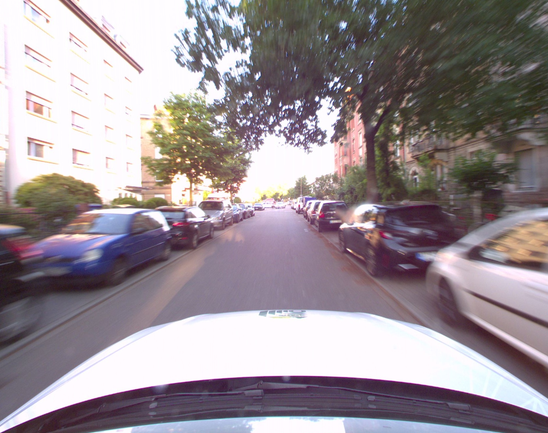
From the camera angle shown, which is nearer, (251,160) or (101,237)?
(101,237)

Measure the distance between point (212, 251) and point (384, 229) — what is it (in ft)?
18.6

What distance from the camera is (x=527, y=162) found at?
1356 cm

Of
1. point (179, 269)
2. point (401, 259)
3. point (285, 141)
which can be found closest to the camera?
point (401, 259)

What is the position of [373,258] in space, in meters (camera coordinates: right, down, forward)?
(1.98, 0.81, 5.75)

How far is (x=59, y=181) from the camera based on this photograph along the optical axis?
16371mm

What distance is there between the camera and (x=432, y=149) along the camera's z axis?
19390mm

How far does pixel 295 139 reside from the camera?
12.4 meters

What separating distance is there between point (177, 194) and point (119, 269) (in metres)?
42.6

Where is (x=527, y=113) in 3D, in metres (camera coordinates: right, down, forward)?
(7.62, -3.07, 8.36)

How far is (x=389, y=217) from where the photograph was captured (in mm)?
5362

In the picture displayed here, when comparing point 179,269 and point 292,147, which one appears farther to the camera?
point 292,147

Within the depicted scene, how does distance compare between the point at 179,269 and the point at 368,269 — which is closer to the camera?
the point at 368,269

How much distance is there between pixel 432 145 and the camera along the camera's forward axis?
1959 centimetres

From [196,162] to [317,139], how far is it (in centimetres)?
842

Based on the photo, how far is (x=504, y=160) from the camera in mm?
14646

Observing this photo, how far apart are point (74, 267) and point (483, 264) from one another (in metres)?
5.97

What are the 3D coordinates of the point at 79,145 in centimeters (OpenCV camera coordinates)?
(-1481, -535, 2192)

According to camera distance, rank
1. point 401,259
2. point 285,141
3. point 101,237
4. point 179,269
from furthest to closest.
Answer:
point 285,141 → point 179,269 → point 101,237 → point 401,259

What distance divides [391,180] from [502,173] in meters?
4.85

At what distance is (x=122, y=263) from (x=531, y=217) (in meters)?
6.32

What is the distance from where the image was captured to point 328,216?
1342 cm

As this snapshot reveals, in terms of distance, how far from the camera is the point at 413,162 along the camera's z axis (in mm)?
24940
